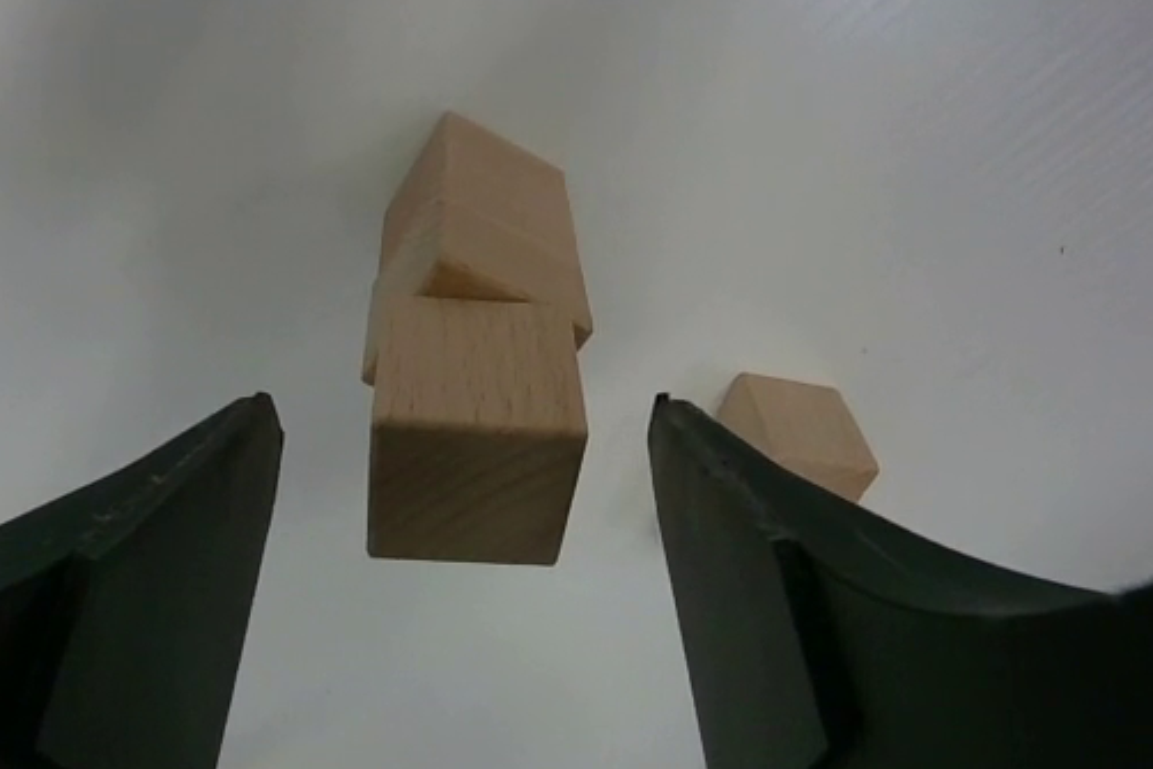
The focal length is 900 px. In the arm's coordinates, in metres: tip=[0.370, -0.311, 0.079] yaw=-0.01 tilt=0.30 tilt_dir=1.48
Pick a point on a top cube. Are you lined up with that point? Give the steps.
Top cube: at (476, 423)
Spot straight below the gripper: (459, 416)
Gap right in the picture: about 0.003 m
Gap up in the picture: about 0.017 m
Picture right, in the arm's axes = (cos(yaw), sin(yaw)) = (cos(-0.01), sin(-0.01)) = (1.000, -0.010)
Picture up, in the arm's axes = (-sin(yaw), cos(yaw)) = (0.010, 1.000)
Move = gap right * picture right + gap up * picture up = 0.003 * (1.000, -0.010) + 0.017 * (0.010, 1.000) = (0.003, 0.017) m
New position = tip + move = (0.370, -0.311) + (0.003, 0.017) = (0.373, -0.294) m
Length of the move = sqrt(0.003^2 + 0.017^2) = 0.017 m
Lined up (within 0.02 m)? 0.017 < 0.02, so yes
